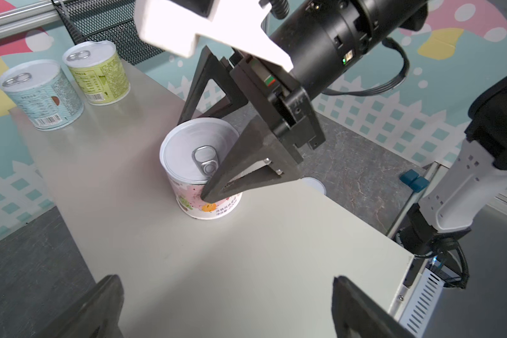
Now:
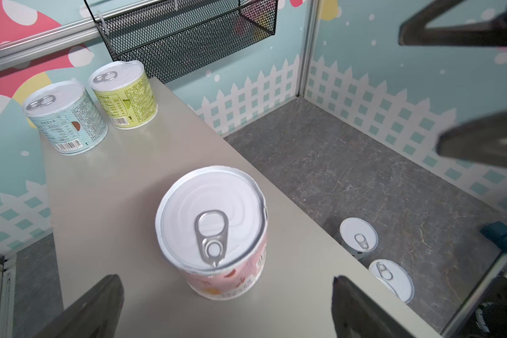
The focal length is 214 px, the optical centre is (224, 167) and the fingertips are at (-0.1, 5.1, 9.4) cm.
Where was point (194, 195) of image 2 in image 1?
[187, 138]
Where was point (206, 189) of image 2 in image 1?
[196, 134]
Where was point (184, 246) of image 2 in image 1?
[186, 170]
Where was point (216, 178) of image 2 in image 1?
[203, 126]
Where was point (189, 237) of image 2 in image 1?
[189, 164]
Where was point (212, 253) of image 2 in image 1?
[208, 170]
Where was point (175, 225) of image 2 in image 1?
[176, 159]
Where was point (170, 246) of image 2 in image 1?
[175, 171]
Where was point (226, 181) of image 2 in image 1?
[210, 127]
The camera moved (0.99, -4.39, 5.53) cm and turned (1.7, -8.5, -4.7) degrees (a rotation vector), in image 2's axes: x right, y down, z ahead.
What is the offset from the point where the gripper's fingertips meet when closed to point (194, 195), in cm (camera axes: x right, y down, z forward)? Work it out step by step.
Same point in image 1: (187, 138)
Lens distortion: small
Without the rotation = (187, 138) rotated by (-1.7, 8.5, 4.7) degrees = (221, 143)
Shift in y = 143 - 195 = -52 px
Pixels from centre = 143 - 167 = -24 px
Depth = (focal length * move down - pixels from centre * move ahead) / shift = (214 * (-4.39) - (-24) * 5.53) / (-52) = (-939.46 - (-132.72)) / (-52) = -806.74 / (-52) = 15.5 cm
Right of the camera = (x - centre x) * depth / focal length = (194 - 224) * 15.5 / 214 = -2.2 cm
Down from the camera = (y - centre y) * depth / focal length = (195 - 167) * 15.5 / 214 = 2.0 cm
From the fingertips = (right, down, depth) - fingertips = (-2.2, 2.0, 15.5) - (-0.1, 5.1, 9.4) = (-2.1, -3.1, 6.1) cm
Is that point where the fingertips would close? no
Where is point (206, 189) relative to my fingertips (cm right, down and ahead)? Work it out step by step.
Same point in image 1: (196, 134)
Lens distortion: small
Without the rotation = (196, 134) rotated by (-1.7, 8.5, 4.7) degrees = (230, 140)
Shift in y = 140 - 189 = -49 px
Pixels from centre = 140 - 167 = -27 px
Depth = (focal length * move down - pixels from centre * move ahead) / shift = (214 * (-4.39) - (-27) * 5.53) / (-49) = (-939.46 - (-149.31)) / (-49) = -790.15 / (-49) = 16.1 cm
Right of the camera = (x - centre x) * depth / focal length = (206 - 224) * 16.1 / 214 = -1.4 cm
Down from the camera = (y - centre y) * depth / focal length = (189 - 167) * 16.1 / 214 = 1.7 cm
From the fingertips = (right, down, depth) - fingertips = (-1.4, 1.7, 16.1) - (-0.1, 5.1, 9.4) = (-1.3, -3.4, 6.7) cm
Is that point where the fingertips would close? no
